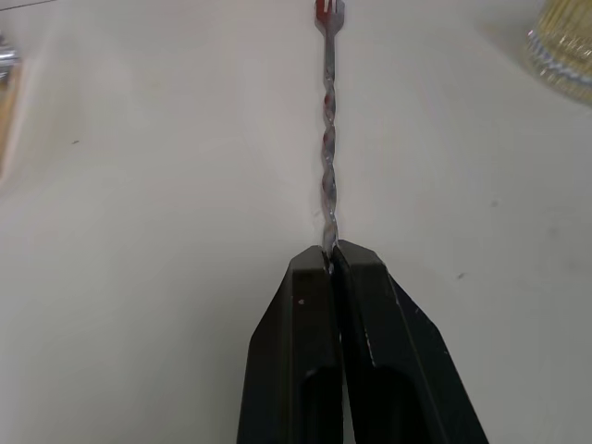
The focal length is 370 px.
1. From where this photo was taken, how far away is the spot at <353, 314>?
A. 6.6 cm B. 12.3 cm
A
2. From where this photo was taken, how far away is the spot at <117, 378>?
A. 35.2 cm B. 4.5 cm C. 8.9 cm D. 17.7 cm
C
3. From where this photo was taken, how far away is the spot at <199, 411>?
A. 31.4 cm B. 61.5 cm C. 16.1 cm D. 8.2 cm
D
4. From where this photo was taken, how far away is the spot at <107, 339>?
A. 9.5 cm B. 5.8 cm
A
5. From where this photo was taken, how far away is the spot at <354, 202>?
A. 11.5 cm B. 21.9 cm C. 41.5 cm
A
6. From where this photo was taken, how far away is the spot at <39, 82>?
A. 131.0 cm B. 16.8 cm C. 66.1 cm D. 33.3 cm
B
